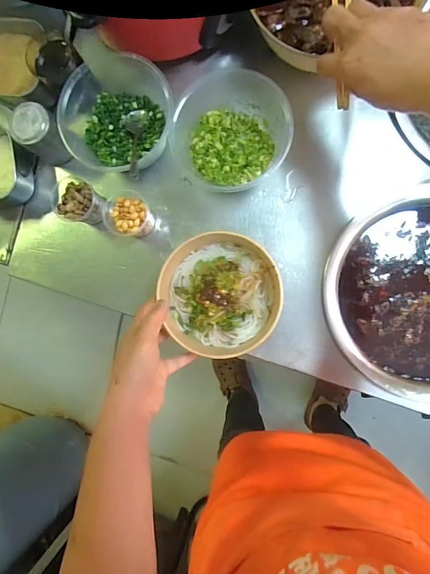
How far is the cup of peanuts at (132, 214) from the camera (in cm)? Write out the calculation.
Edges: (102, 218), (154, 218)
Physical span: about 6.9 cm
Span in pixels = 154 - 102 = 52 px
Focal length: about 360 px
Distance = focal length * physical span / span in pixels = 360 * 6.9 / 52 = 47.8 cm
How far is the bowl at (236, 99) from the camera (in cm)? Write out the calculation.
Edges: (169, 131), (294, 131)
Physical span: about 15.4 cm
Span in pixels = 294 - 169 = 125 px
Distance = focal length * physical span / span in pixels = 360 * 15.4 / 125 = 44.4 cm
